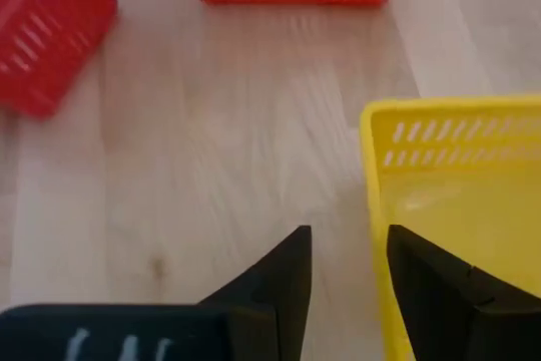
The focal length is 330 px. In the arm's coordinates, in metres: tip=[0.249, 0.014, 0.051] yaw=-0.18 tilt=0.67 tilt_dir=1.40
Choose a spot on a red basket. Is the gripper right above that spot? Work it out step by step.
Red basket: at (50, 30)
Spot straight below the gripper: (339, 256)
Offset right in the picture ≈ -0.146 m
Offset up in the picture ≈ 0.109 m
Picture right, in the arm's axes = (cos(yaw), sin(yaw)) = (cos(-0.18), sin(-0.18)) = (0.984, -0.179)
Picture up, in the arm's axes = (-sin(yaw), cos(yaw)) = (0.179, 0.984)
Move = offset right * picture right + offset up * picture up = -0.146 * (0.984, -0.179) + 0.109 * (0.179, 0.984) = (-0.124, 0.133) m
New position = tip + move = (0.249, 0.014) + (-0.124, 0.133) = (0.125, 0.147) m
Length of the move = sqrt((-0.124)^2 + 0.133^2) = 0.182 m
Lined up (within 0.02 m)? 0.182 >= 0.02, so no
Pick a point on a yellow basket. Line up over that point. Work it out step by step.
Yellow basket: at (502, 173)
Spot straight below the gripper: (339, 256)
Offset right in the picture ≈ 0.089 m
Offset up in the picture ≈ 0.043 m
Picture right, in the arm's axes = (cos(yaw), sin(yaw)) = (cos(-0.18), sin(-0.18)) = (0.984, -0.179)
Picture up, in the arm's axes = (-sin(yaw), cos(yaw)) = (0.179, 0.984)
Move = offset right * picture right + offset up * picture up = 0.089 * (0.984, -0.179) + 0.043 * (0.179, 0.984) = (0.095, 0.026) m
New position = tip + move = (0.249, 0.014) + (0.095, 0.026) = (0.344, 0.040) m
Length of the move = sqrt(0.095^2 + 0.026^2) = 0.098 m
Lined up already (within 0.02 m)? 0.098 >= 0.02, so no
